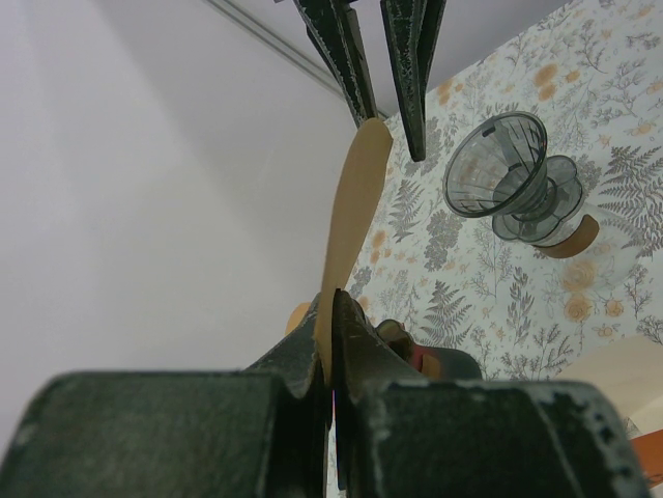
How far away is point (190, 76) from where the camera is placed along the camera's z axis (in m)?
0.82

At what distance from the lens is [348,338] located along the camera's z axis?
10.0cm

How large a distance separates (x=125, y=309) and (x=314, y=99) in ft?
2.11

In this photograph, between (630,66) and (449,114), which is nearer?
(630,66)

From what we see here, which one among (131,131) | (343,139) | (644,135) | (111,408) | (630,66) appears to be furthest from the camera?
(343,139)

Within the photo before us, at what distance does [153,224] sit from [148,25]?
0.40 m

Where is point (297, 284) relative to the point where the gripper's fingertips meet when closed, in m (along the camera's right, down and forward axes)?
(-0.084, 0.054, 0.724)

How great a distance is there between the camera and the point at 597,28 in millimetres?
597

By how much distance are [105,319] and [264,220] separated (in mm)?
349

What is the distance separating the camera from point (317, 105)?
998 millimetres

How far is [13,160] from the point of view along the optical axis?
0.62 metres

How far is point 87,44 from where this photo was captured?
71.4 cm

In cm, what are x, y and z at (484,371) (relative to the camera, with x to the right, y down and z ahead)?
(19.0, 15.8, 52.4)

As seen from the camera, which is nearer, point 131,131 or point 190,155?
point 131,131

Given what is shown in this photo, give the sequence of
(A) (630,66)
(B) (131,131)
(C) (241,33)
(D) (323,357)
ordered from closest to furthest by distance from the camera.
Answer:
(D) (323,357) → (A) (630,66) → (B) (131,131) → (C) (241,33)

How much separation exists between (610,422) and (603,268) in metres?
0.50

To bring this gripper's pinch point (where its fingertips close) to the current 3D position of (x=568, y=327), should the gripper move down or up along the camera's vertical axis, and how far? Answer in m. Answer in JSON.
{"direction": "down", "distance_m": 0.068}

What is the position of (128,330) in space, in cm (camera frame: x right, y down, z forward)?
(-34.8, 13.4, 67.2)

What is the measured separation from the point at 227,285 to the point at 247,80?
45.7cm

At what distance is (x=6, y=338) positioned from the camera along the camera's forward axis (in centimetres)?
58.1

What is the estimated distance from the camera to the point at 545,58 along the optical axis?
66.0 centimetres

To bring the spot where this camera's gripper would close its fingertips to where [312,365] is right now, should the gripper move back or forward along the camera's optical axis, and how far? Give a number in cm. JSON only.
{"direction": "back", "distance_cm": 6.6}

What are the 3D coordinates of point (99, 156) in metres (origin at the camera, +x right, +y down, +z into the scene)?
(-0.410, -0.162, 0.695)

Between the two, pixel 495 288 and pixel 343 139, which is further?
pixel 343 139

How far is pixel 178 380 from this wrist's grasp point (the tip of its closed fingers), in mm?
116

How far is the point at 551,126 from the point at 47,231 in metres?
0.79

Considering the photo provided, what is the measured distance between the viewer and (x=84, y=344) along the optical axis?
2.077 ft
